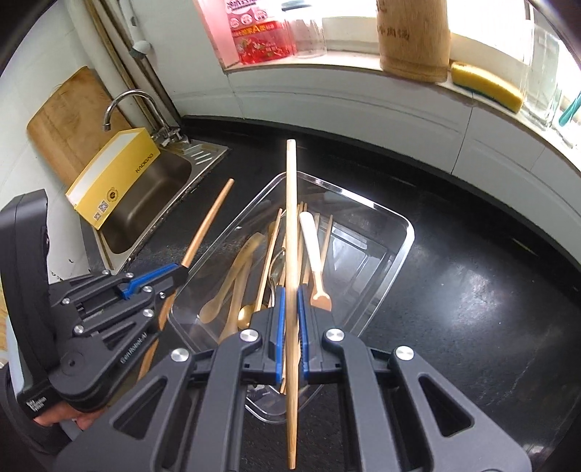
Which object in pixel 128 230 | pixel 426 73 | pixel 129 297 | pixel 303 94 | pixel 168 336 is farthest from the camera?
pixel 128 230

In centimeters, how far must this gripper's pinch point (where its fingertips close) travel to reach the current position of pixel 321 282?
13.2

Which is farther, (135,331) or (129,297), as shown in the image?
(129,297)

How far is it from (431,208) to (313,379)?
0.318 m

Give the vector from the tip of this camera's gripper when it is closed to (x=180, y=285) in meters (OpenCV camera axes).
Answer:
(-0.094, 0.003, 0.038)

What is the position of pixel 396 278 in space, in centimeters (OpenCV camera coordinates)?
(13.0, 5.0, 25.2)

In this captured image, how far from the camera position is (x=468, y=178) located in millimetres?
246

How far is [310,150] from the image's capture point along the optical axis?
40.7 cm

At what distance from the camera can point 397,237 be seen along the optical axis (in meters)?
0.252

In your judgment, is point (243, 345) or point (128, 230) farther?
point (128, 230)

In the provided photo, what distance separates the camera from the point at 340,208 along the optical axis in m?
0.299

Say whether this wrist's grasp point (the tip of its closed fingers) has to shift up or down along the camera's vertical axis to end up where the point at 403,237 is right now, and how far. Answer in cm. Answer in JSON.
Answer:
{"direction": "up", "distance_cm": 3.7}

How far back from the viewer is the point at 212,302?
27.7 cm

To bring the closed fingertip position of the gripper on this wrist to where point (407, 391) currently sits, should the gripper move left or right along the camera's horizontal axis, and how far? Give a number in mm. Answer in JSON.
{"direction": "right", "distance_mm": 31}

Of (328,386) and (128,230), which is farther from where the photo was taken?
(128,230)

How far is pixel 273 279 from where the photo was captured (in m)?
0.270

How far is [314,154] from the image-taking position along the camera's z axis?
39.7cm

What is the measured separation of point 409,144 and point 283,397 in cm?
37.5

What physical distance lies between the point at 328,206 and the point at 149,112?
2.754 ft

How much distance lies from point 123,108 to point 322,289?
3.062 ft

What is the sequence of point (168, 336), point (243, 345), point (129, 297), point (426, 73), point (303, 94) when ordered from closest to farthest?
1. point (243, 345)
2. point (129, 297)
3. point (426, 73)
4. point (168, 336)
5. point (303, 94)

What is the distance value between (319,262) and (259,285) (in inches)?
3.22

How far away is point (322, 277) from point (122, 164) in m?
0.589

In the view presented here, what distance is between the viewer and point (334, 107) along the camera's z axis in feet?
1.010

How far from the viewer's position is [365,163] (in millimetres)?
351

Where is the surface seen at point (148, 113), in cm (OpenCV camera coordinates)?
(-57.5, -49.8, 65.2)

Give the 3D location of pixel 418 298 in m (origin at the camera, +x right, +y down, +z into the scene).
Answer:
(0.154, 0.073, 0.232)
